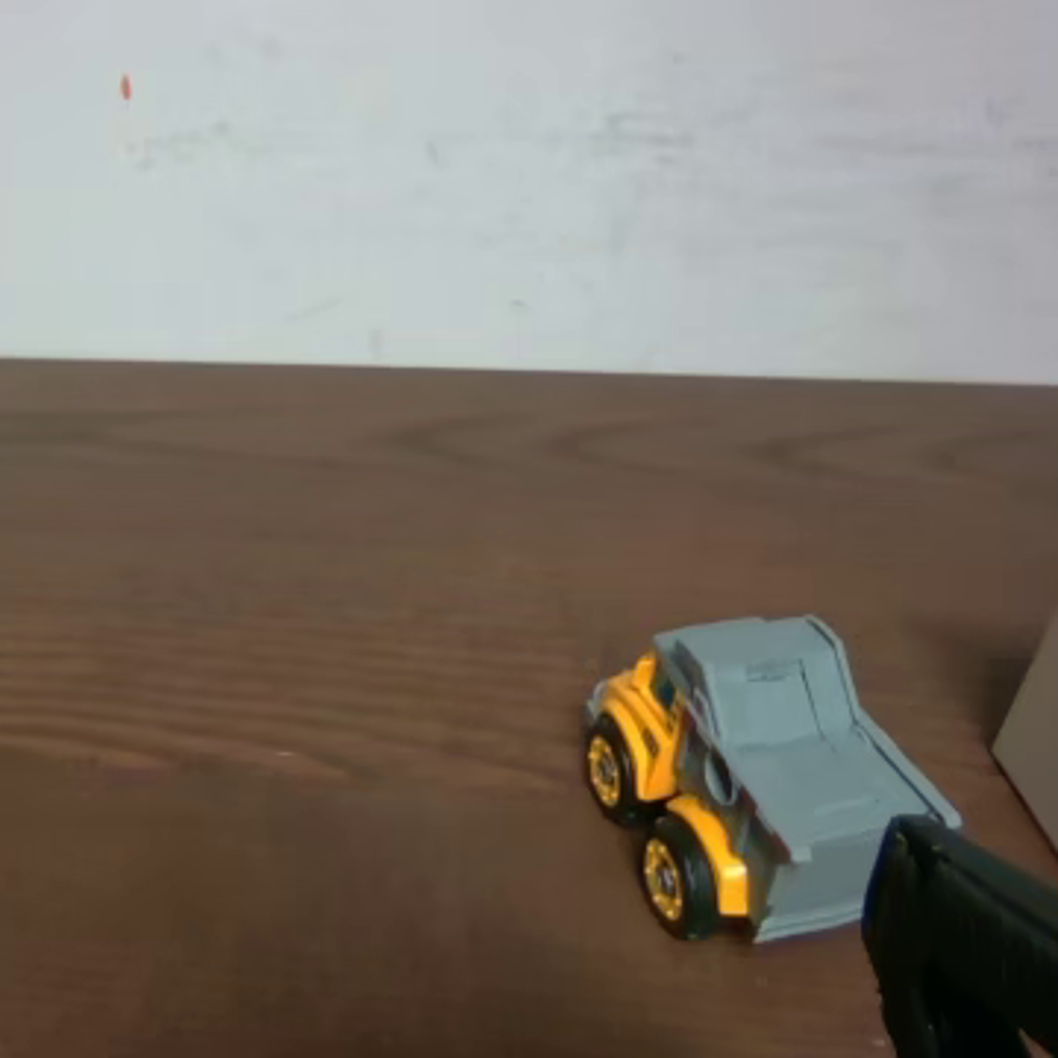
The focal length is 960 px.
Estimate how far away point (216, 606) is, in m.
0.409
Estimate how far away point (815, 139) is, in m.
0.523
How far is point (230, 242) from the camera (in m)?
0.591
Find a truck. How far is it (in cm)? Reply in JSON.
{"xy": [759, 783], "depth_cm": 24.1}
